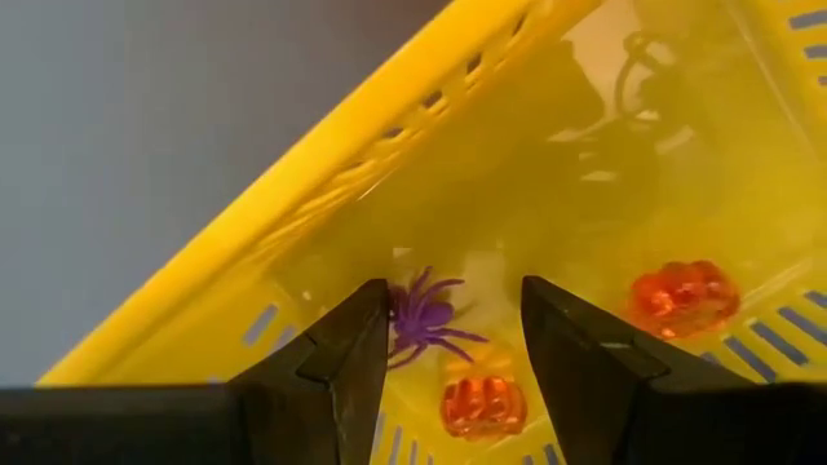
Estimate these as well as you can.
- How far vertically does the purple spider trinket sit from the gripper's forward line, in the gripper's own frame? Roughly is fine.
- 3 millimeters down
- The distance from the gripper fingertips to the yellow basket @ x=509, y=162 is what?
a: 80 millimeters
b: 39 millimeters
- b
- What's the left-right separation from the fingertips to the purple spider trinket? Roughly is fine.
- 8 millimeters to the left
